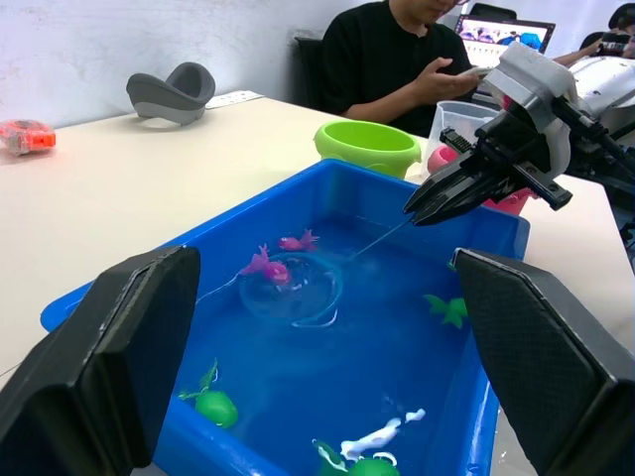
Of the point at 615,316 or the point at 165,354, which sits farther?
the point at 615,316

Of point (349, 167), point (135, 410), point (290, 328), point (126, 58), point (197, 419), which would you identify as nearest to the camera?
point (135, 410)

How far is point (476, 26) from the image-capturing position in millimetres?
1258

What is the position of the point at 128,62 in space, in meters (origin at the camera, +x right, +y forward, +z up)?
(-0.325, 0.678, 0.304)

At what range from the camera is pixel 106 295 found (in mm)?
64

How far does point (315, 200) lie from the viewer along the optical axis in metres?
0.375

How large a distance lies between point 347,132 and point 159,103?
331 mm

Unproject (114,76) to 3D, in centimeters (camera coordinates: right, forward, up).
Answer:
(-34.2, 66.5, 27.4)

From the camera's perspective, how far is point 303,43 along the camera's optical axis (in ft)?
3.190

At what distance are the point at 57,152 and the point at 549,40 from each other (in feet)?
4.350

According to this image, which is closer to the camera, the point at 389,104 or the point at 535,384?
the point at 535,384

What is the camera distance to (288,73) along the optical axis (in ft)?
3.247

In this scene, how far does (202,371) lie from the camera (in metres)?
0.228

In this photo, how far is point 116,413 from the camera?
0.198 feet

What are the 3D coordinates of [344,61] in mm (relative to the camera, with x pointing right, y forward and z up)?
(76, 965, 434)

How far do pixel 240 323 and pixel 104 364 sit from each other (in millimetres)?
213

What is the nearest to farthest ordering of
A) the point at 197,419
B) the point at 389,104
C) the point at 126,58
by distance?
the point at 197,419 → the point at 126,58 → the point at 389,104

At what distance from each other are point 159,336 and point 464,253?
2.73 inches

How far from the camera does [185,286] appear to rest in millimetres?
85

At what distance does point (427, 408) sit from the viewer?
0.225 m

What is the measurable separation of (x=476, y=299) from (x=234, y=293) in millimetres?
223

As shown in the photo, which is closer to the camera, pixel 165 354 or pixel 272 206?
pixel 165 354

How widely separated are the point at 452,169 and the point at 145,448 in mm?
262
